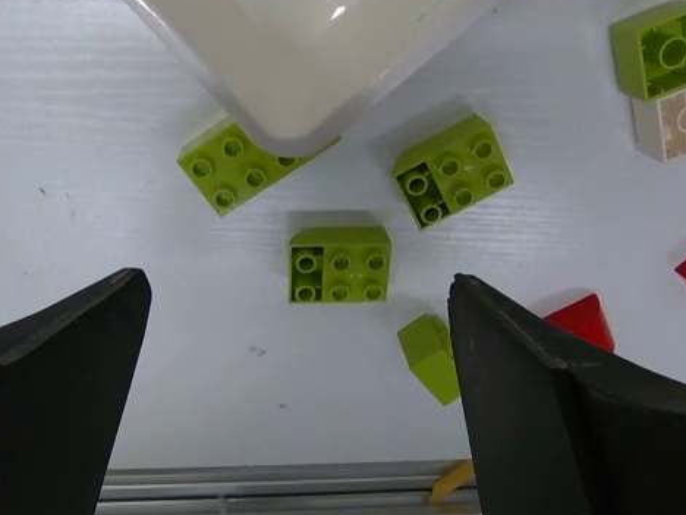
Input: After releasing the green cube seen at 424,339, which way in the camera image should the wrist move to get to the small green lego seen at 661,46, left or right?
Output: right
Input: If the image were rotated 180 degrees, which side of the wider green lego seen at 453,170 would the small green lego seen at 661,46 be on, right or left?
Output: left
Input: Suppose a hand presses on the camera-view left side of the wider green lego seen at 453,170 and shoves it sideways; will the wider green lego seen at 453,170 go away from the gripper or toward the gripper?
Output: away from the gripper
